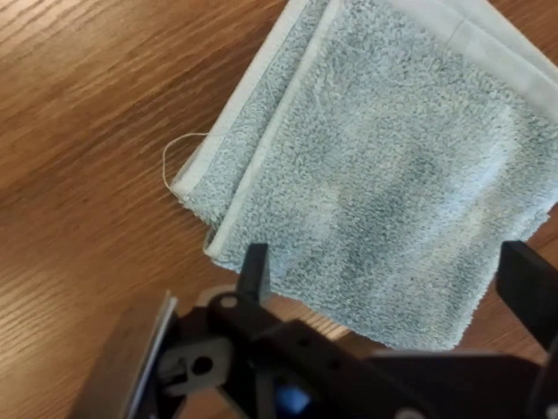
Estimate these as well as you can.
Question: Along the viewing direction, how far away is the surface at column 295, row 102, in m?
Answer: 0.202 m.

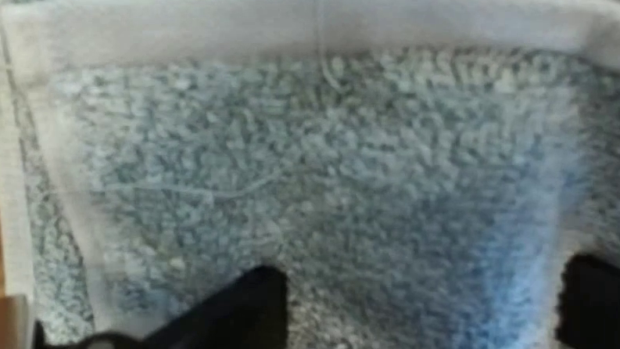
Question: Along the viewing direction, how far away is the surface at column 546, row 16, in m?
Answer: 0.122 m.

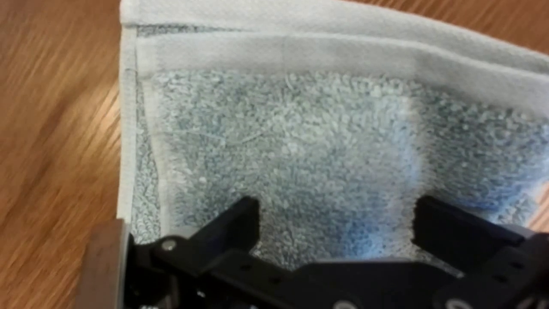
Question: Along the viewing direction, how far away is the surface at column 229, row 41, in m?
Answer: 0.132 m.

